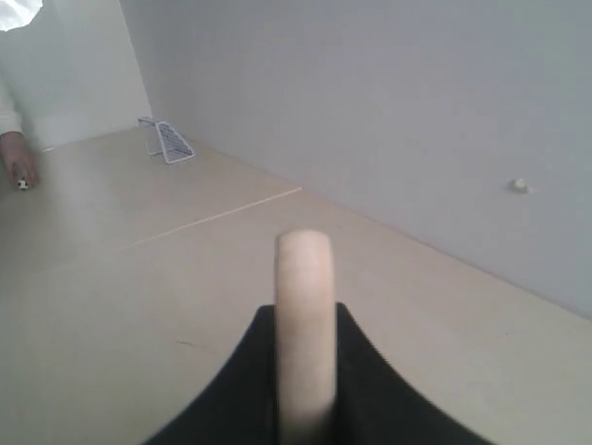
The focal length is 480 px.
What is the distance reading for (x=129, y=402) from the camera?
0.492 metres

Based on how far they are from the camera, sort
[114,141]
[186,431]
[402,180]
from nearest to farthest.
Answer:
[186,431] < [402,180] < [114,141]

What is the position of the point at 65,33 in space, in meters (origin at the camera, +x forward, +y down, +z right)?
(1.950, -0.770, -0.938)

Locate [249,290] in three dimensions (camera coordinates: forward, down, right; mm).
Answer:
(655, 92, -64)

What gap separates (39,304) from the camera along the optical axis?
71.8cm

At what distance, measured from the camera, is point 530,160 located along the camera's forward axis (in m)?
0.496

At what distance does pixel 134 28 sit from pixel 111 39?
17.6 centimetres

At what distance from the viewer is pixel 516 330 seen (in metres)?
0.497

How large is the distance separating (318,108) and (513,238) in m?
0.419

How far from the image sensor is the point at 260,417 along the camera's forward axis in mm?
83

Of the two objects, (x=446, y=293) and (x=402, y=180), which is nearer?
(x=446, y=293)

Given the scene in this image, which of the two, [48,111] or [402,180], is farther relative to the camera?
[48,111]

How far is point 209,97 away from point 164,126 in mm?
160

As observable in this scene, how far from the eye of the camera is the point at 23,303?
2.380ft

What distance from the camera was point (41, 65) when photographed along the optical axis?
1.931m

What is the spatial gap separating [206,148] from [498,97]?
1.114 meters

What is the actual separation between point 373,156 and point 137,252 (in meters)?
0.432

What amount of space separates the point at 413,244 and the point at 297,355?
2.079 feet

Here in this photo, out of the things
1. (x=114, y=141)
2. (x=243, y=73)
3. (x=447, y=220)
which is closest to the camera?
(x=447, y=220)

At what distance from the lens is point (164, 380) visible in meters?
0.515

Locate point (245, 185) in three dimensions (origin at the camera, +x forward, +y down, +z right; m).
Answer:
(1.076, -0.082, -0.114)

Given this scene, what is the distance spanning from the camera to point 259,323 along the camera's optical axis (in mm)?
116
